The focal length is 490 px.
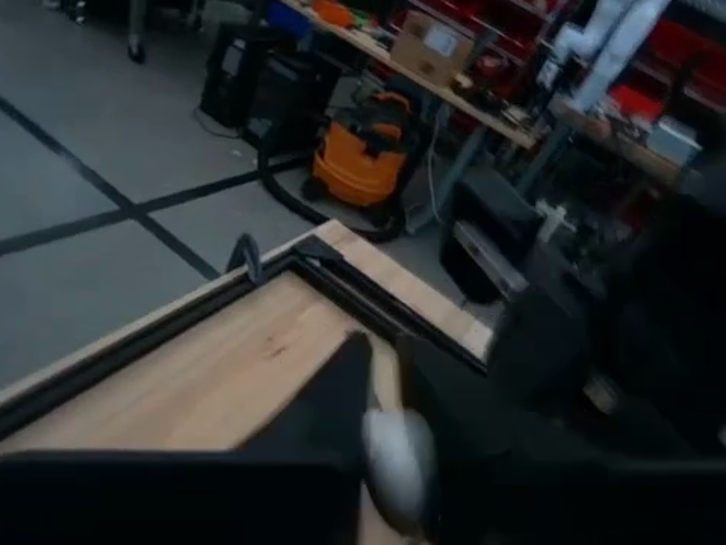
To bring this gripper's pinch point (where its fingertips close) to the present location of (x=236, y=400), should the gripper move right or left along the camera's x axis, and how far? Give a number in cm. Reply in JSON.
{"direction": "left", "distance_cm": 13.1}

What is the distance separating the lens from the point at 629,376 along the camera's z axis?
0.524 ft

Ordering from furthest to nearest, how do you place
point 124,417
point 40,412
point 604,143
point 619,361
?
point 604,143 → point 124,417 → point 40,412 → point 619,361

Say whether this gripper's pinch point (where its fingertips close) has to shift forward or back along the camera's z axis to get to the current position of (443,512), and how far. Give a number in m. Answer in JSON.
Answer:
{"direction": "back", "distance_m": 0.035}

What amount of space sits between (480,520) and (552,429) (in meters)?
0.015

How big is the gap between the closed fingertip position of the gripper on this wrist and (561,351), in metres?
0.075

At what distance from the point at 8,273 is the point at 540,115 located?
2399mm

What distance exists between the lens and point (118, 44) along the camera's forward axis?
3209 mm

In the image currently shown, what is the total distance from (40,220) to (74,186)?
0.272m

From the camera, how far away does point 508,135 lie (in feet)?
8.054

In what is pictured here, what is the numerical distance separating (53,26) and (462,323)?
3.483 meters

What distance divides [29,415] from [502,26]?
13.592 feet

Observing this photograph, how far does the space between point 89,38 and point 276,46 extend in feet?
4.339

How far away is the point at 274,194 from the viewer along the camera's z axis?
8.399 feet

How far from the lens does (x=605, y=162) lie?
3.178 metres

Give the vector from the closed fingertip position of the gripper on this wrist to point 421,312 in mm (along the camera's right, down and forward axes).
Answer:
(79, 39, 616)

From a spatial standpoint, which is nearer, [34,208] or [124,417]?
[124,417]

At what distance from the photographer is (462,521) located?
0.067m

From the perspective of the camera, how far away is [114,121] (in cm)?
243.8

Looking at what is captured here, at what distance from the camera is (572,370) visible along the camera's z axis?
0.160 metres

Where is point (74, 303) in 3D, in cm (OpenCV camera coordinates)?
(-90.7, 9.7, 149.7)

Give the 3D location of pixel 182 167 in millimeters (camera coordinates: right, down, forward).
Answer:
(-896, -520, 2392)

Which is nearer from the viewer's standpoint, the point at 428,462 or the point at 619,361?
the point at 428,462

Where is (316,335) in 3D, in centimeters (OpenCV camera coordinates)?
(-5.8, 7.8, 60.3)

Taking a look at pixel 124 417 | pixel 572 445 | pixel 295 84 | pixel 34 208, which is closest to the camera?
pixel 572 445

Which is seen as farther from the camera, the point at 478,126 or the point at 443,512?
the point at 478,126

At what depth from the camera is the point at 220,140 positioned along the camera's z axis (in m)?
2.791
